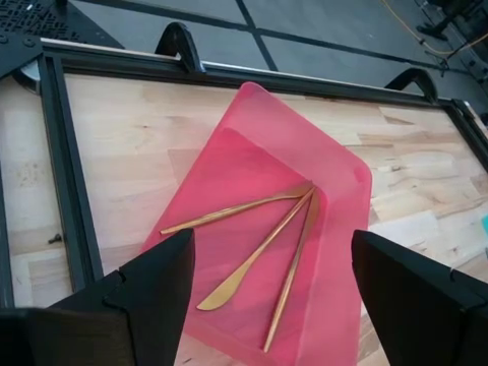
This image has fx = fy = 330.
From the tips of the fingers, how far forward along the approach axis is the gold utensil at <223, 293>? 0.144 meters.
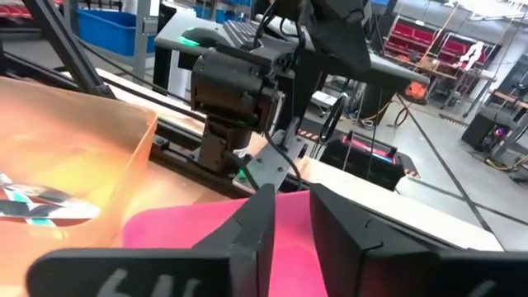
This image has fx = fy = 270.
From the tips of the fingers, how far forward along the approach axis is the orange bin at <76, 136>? 0.208 meters.
